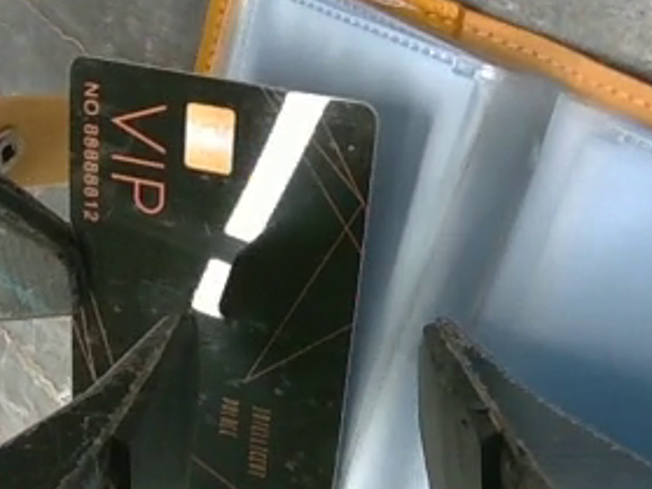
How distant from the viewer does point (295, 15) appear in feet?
0.532

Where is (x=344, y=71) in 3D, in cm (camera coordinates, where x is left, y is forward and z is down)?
(-0.3, 15.6, -2.9)

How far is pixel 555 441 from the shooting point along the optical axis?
94 millimetres

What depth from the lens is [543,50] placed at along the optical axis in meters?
0.143

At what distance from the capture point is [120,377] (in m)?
0.115

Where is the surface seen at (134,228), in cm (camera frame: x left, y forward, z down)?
(3.3, 16.0, -0.3)

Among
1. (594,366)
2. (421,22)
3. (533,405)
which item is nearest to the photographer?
(533,405)

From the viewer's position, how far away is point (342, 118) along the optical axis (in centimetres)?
14.1

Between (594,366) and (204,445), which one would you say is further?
(204,445)

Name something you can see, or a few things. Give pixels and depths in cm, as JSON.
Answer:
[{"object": "black card marked VIP", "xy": [253, 298], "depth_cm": 15.7}, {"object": "holder", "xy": [384, 473], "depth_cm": 16.4}]

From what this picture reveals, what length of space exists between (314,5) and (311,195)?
0.118ft

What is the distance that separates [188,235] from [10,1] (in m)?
0.124

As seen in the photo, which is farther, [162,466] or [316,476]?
[316,476]

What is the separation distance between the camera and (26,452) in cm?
9.1

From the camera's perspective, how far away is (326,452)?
0.537ft

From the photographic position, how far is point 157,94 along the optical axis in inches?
5.88

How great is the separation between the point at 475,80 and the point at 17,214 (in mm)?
83
